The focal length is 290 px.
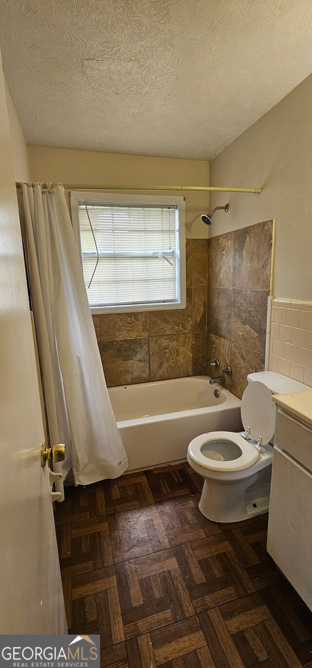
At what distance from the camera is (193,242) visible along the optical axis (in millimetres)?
2621

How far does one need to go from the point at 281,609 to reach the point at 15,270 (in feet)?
5.56

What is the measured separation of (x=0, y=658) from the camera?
0.39m

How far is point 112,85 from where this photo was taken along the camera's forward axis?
1483mm

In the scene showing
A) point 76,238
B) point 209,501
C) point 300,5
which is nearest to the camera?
point 300,5

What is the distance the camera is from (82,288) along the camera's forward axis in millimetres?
1775

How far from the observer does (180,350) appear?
2.76 m

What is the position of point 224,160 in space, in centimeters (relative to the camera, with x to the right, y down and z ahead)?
(55, -138, 229)

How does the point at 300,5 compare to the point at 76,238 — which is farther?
the point at 76,238

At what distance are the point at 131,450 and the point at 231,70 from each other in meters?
2.31

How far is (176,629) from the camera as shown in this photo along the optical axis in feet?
3.87

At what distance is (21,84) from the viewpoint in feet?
4.76

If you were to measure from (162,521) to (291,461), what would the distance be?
0.94m

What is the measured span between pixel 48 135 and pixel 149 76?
92 cm

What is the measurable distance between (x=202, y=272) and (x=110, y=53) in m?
1.69

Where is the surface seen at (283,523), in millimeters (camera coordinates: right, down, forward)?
(549, 813, 1229)

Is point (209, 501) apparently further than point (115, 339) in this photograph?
No

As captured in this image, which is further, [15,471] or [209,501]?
[209,501]

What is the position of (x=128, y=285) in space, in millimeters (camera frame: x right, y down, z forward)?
(-244, -425, 2533)

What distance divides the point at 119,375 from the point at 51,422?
3.08ft

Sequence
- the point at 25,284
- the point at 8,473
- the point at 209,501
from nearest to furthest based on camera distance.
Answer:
the point at 8,473, the point at 25,284, the point at 209,501

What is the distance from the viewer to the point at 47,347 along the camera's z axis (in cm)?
167

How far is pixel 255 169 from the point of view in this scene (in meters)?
1.90
